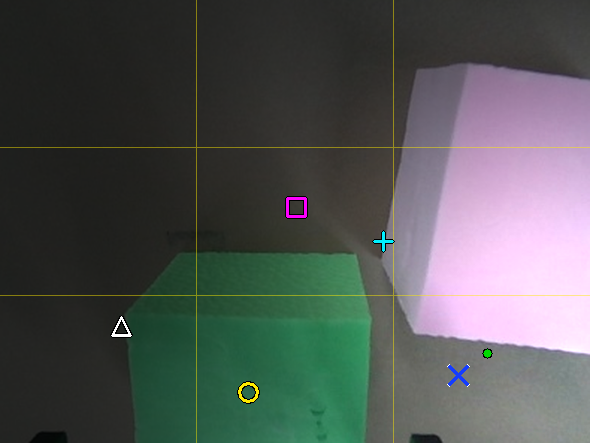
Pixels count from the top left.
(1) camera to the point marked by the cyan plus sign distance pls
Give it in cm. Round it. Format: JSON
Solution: {"answer_cm": 19}
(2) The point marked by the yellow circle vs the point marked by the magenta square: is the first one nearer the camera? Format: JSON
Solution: {"answer": true}
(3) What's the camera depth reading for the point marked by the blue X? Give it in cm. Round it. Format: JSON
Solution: {"answer_cm": 20}
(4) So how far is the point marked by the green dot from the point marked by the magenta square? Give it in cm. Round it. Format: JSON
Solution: {"answer_cm": 8}
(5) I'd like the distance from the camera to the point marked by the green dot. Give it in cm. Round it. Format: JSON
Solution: {"answer_cm": 20}
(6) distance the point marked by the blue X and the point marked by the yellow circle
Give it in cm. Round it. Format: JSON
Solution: {"answer_cm": 9}
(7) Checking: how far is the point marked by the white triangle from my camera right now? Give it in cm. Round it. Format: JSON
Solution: {"answer_cm": 20}
